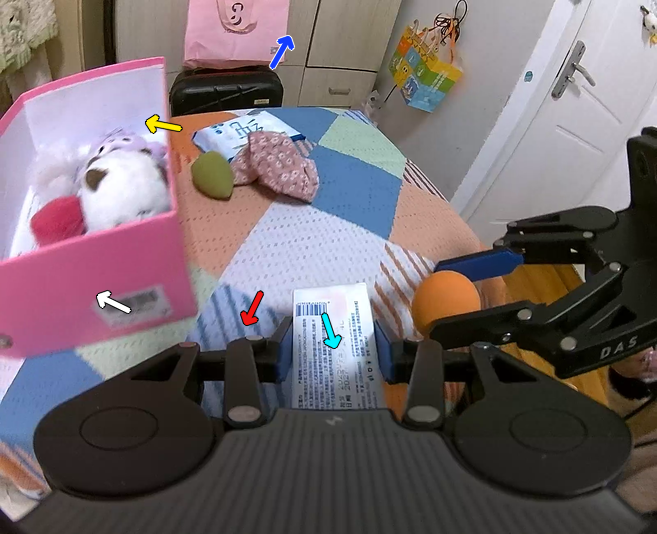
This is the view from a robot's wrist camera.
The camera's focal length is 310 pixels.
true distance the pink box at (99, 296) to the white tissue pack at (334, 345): 13.6 centimeters
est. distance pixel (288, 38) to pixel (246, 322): 106.2 centimeters
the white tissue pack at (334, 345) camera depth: 13.1 centimeters
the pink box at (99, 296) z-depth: 13.8 centimeters
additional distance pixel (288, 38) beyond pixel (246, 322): 67.0 centimeters
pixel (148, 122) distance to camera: 31.4 centimeters
